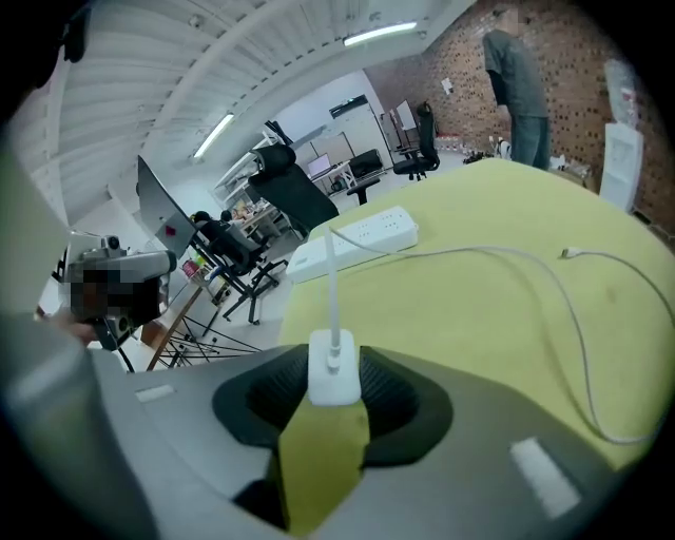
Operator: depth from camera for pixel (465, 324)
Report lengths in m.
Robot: 0.109 m
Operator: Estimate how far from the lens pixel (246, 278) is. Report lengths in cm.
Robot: 251.0 cm
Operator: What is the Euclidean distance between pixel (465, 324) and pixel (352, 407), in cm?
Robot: 11.6 cm
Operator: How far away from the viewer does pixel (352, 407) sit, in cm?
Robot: 10.2 cm
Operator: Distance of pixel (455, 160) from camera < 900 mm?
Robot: No
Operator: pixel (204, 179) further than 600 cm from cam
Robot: No
